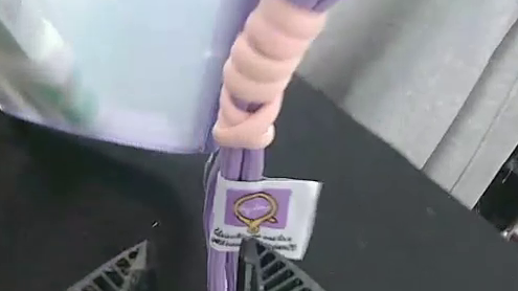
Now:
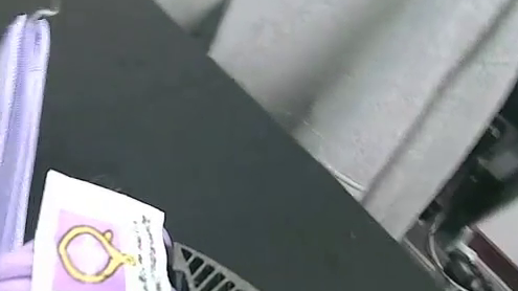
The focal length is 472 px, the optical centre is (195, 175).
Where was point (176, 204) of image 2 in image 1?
hidden
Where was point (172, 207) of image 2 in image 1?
hidden
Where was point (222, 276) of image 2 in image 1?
on the gripper
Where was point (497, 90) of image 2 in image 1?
out of view
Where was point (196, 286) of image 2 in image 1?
on the gripper
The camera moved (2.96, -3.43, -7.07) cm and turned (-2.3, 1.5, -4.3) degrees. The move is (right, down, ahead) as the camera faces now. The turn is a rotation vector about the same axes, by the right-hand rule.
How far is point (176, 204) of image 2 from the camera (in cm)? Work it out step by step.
In image 1: hidden, so can't triangulate
Depth ≈ 37.3 cm
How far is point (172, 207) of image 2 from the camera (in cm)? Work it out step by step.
In image 1: hidden, so can't triangulate
Depth ≈ 37.0 cm
